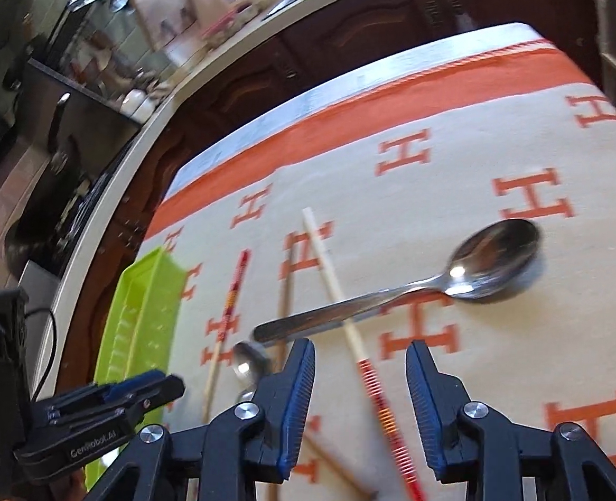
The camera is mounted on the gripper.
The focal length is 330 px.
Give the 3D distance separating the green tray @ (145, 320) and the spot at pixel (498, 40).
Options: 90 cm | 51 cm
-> 51 cm
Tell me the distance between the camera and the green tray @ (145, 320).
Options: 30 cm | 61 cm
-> 30 cm
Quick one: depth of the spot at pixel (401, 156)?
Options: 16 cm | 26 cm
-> 26 cm
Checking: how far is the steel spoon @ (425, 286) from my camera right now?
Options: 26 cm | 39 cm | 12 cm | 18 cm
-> 18 cm
